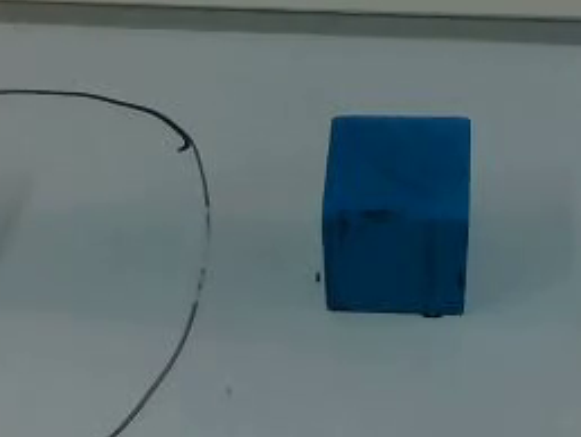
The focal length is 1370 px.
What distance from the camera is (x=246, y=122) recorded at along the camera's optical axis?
54.8 centimetres

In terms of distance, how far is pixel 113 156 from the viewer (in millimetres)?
542

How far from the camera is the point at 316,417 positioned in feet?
1.460

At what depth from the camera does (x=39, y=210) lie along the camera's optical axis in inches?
20.66

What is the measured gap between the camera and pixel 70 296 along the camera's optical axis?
1.616 feet

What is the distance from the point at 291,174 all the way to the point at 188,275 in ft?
0.203

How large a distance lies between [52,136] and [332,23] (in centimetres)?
12.8

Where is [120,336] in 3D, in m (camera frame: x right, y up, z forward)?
(-0.059, -0.041, 0.477)

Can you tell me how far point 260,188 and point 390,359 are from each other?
0.098 meters

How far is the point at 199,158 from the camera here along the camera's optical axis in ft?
1.760

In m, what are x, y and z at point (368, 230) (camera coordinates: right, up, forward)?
(0.025, -0.004, 0.442)

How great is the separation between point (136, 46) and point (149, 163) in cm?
7.3

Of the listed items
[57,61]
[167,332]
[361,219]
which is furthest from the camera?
[57,61]

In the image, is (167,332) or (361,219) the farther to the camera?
(167,332)

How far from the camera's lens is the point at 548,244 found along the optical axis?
0.489 meters

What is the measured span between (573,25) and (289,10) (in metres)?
0.120

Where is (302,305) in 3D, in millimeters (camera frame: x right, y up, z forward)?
(4, -30, 479)

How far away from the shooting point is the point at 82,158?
54.2cm

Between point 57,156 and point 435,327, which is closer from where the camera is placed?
point 435,327

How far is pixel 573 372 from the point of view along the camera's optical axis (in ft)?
1.472

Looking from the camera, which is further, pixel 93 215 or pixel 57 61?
pixel 57 61

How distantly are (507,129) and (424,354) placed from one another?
115 millimetres

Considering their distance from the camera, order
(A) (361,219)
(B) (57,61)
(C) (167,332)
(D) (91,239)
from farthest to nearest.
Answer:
(B) (57,61) → (D) (91,239) → (C) (167,332) → (A) (361,219)
